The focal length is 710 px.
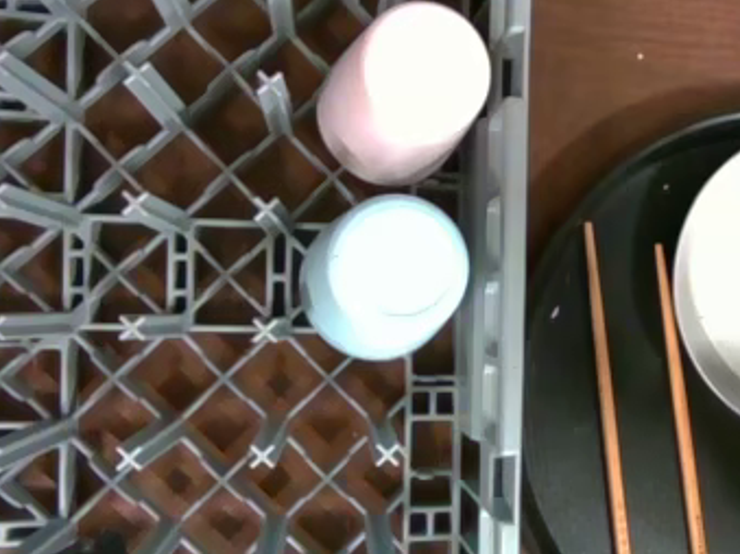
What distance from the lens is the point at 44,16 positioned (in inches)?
15.48

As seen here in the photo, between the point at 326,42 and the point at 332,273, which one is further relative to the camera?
the point at 326,42

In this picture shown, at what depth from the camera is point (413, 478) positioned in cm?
39.0

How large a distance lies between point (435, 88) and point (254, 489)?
0.763ft

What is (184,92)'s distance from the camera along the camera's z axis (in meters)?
0.403

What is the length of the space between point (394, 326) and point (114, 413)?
18.8 centimetres

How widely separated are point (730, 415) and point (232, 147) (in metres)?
0.332

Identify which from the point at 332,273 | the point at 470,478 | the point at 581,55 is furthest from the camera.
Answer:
the point at 581,55

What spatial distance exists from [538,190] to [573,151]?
0.033 m

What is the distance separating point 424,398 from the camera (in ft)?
1.284

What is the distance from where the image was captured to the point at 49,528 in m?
0.377

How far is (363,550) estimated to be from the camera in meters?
0.391

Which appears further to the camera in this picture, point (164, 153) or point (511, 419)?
point (164, 153)

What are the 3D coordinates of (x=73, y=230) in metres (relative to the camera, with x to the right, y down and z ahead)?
(-0.146, -0.023, 0.385)

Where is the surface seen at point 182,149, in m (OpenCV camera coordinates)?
(-0.097, -0.067, 0.400)

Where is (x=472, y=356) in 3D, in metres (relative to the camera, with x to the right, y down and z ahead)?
(0.053, 0.041, 0.356)

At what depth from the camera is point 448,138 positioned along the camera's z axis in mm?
320

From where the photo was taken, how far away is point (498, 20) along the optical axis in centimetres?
32.6

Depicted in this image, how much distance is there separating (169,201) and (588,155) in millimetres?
238

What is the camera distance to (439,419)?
390 mm

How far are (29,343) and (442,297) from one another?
22.3 centimetres

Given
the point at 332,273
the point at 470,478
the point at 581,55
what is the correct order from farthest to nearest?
the point at 581,55, the point at 470,478, the point at 332,273

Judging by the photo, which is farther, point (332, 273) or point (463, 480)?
point (463, 480)
